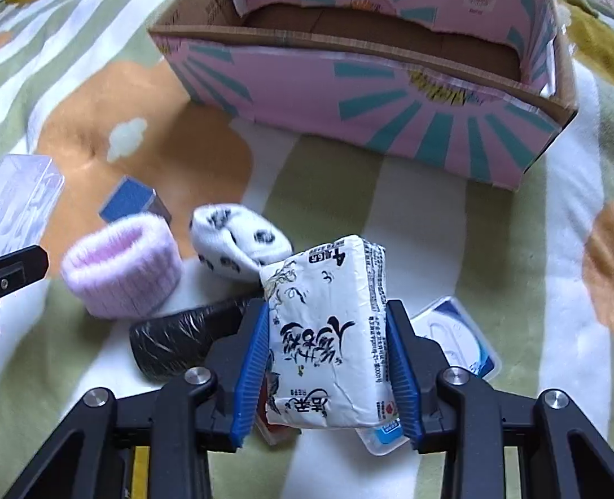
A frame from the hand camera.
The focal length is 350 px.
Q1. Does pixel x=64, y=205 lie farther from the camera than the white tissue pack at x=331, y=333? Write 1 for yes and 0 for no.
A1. 1

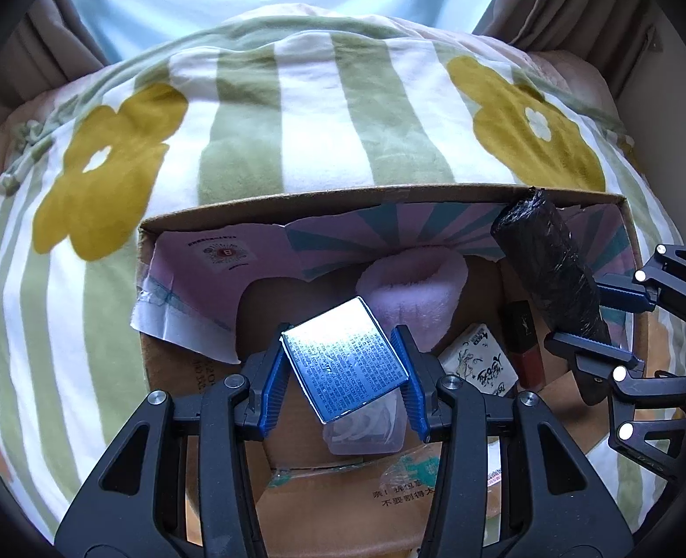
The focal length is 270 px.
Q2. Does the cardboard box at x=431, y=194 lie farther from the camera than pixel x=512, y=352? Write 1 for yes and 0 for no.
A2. 0

